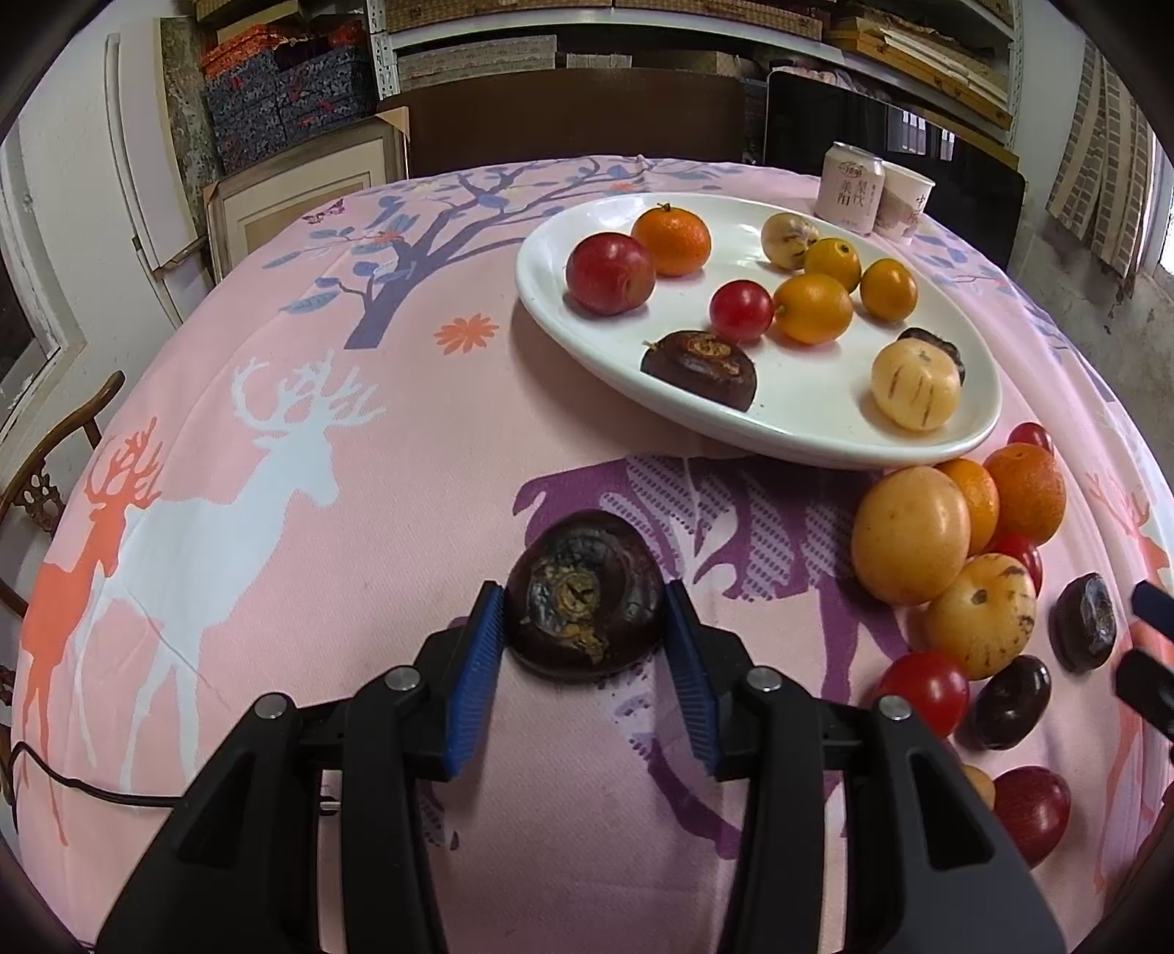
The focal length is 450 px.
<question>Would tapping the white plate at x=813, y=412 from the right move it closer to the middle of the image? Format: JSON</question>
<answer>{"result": "yes"}</answer>
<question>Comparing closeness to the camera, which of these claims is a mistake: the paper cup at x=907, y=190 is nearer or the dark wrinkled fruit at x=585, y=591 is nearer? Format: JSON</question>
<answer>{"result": "the paper cup is nearer"}</answer>
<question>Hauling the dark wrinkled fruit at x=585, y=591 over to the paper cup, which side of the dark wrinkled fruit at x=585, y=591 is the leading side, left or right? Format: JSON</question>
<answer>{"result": "right"}</answer>
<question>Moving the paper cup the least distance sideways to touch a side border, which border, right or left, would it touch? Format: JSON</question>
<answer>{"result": "right"}</answer>
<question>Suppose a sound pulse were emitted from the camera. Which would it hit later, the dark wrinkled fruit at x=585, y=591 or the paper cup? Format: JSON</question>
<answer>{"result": "the paper cup"}</answer>
